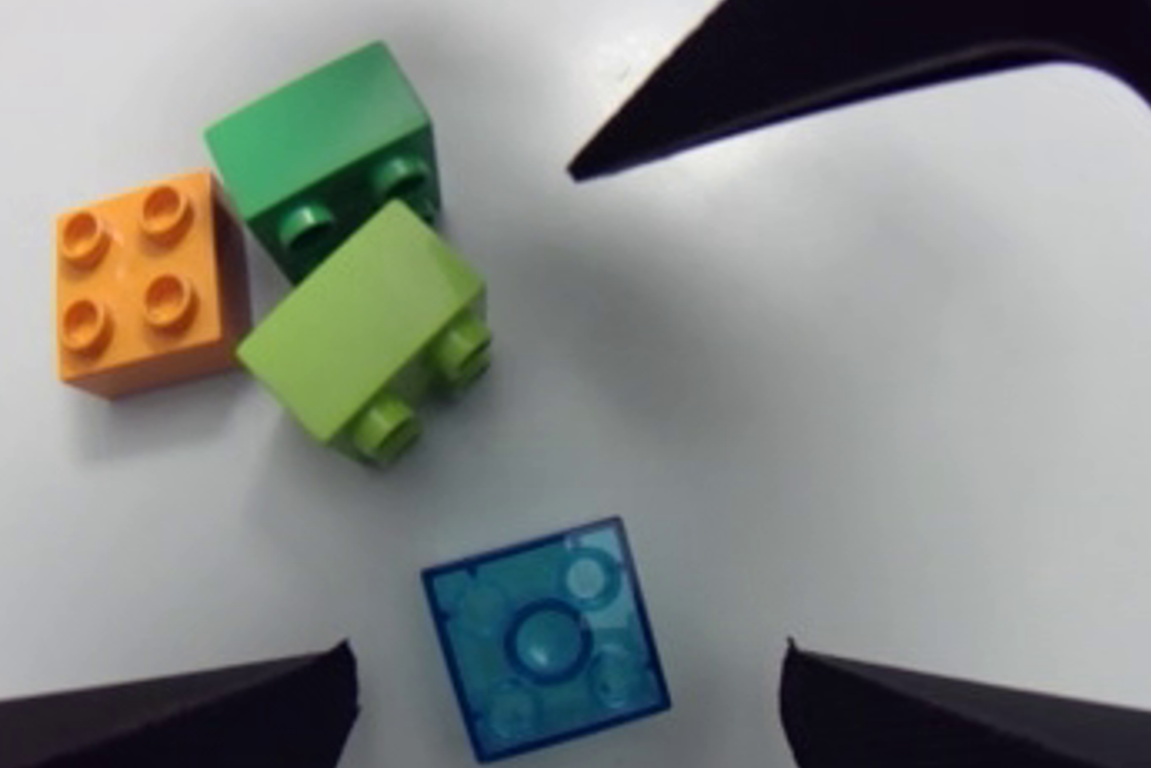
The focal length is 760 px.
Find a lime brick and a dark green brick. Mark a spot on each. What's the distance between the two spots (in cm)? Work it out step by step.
Lime brick: at (365, 322), depth ≈ 9.9 cm
Dark green brick: at (325, 155), depth ≈ 10.0 cm
Difference across the image ≈ 2.7 cm
Depth difference = 10.0 − 9.9 = 0.1 cm
Straight-line distance = √(difference across the image² + depth difference²) = √(2.7² + 0.1²) = 2.7 cm
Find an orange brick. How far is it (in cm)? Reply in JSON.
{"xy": [145, 282], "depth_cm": 10.8}
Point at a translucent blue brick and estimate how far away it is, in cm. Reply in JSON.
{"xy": [545, 636], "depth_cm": 11.1}
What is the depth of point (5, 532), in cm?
11.9
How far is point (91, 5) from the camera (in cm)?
12.9
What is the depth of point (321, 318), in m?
0.098
